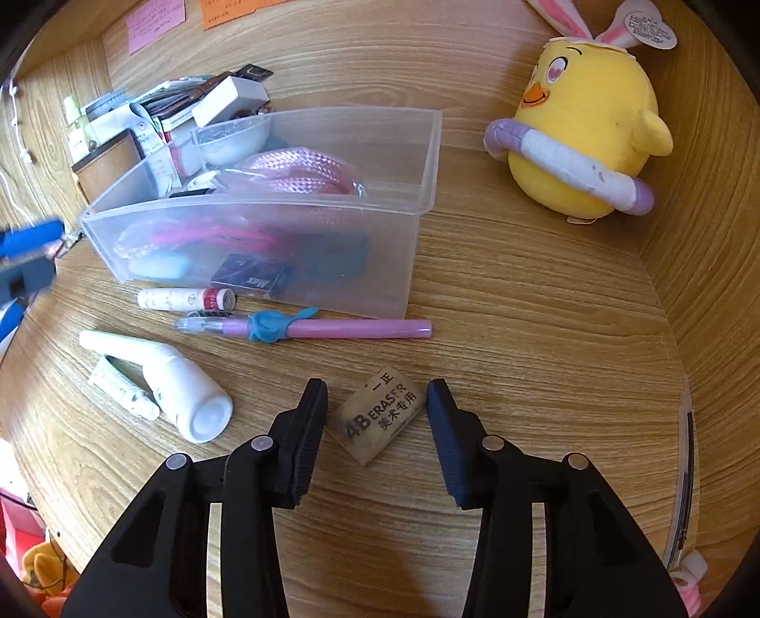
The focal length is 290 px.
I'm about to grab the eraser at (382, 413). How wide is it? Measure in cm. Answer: 2.6 cm.
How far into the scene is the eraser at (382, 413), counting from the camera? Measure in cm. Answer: 12.2 cm.
